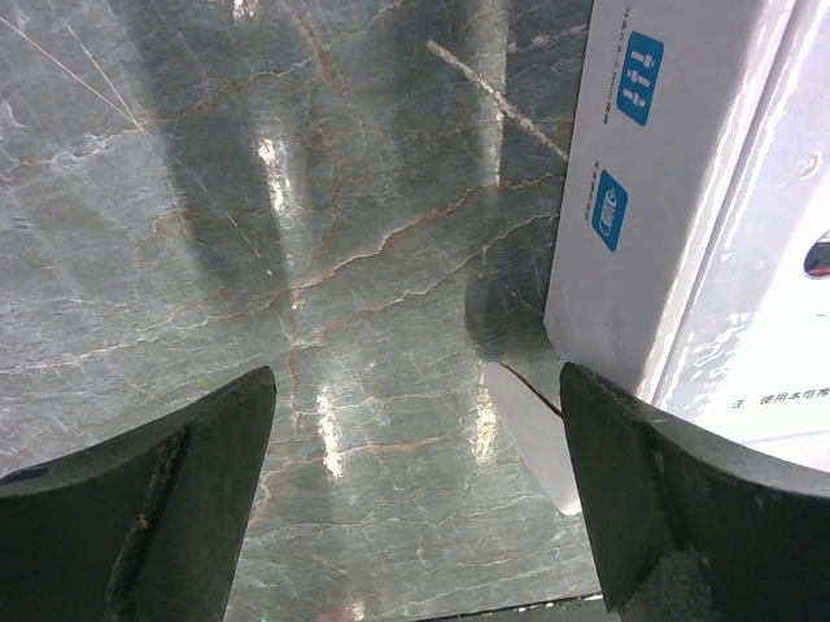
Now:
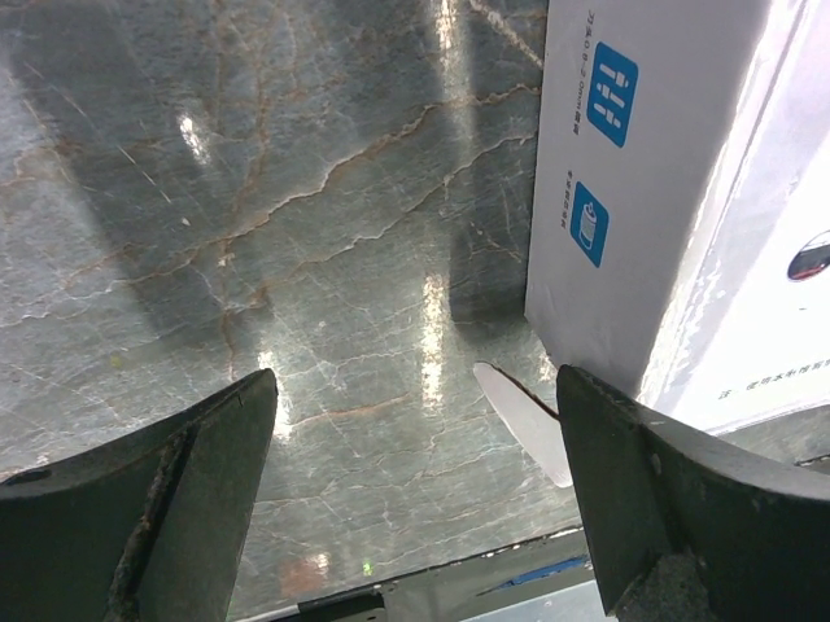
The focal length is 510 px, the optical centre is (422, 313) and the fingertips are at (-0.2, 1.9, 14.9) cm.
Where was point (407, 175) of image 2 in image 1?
[451, 243]
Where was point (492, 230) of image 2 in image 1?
[524, 292]
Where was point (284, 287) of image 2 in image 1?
[343, 330]
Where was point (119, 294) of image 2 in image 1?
[212, 327]
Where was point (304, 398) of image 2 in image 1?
[352, 429]
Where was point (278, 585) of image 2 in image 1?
[314, 610]
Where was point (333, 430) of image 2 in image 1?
[376, 462]
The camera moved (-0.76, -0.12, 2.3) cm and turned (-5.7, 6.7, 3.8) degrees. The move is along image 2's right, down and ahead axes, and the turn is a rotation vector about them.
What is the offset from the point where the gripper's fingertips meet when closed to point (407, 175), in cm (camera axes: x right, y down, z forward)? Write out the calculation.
In image 1: (451, 243)
Lens distortion: small
Corrected for the turn = (451, 243) rotated by (5.7, -6.7, -3.8) degrees = (385, 191)
Shift in x = 385 - 407 = -22 px
Pixels from centre = 385 - 422 = -37 px
Depth = (focal length · move right - pixels from centre · move ahead) / shift = (510 · (-0.76) - (-37) · 2.3) / (-22) = (-387.6 - (-85.1)) / (-22) = -302.5 / (-22) = 13.8 cm
Right of the camera = (x - centre x) · depth / focal length = (407 - 422) · 13.8 / 510 = -0.4 cm
Down from the camera = (y - centre y) · depth / focal length = (175 - 313) · 13.8 / 510 = -3.7 cm
From the fingertips = (right, down, depth) - fingertips = (-0.4, -3.7, 13.8) - (-0.2, 1.9, 14.9) = (-0.2, -5.6, -1.1) cm
If I closed now, would that point be between the fingertips? no
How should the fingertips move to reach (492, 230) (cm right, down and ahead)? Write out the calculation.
In image 1: (524, 292)
Lens distortion: small
Corrected for the turn = (524, 292) rotated by (5.7, -6.7, -3.8) degrees = (461, 237)
Shift in x = 461 - 492 = -31 px
Pixels from centre = 461 - 422 = 39 px
Depth = (focal length · move right - pixels from centre · move ahead) / shift = (510 · (-0.76) - 39 · 2.3) / (-31) = (-387.6 - 89.7) / (-31) = -477.3 / (-31) = 15.4 cm
Right of the camera = (x - centre x) · depth / focal length = (492 - 422) · 15.4 / 510 = 2.1 cm
Down from the camera = (y - centre y) · depth / focal length = (230 - 313) · 15.4 / 510 = -2.5 cm
From the fingertips = (right, down, depth) - fingertips = (2.1, -2.5, 15.4) - (-0.2, 1.9, 14.9) = (2.3, -4.4, 0.5) cm
If I closed now, would that point be between the fingertips? no
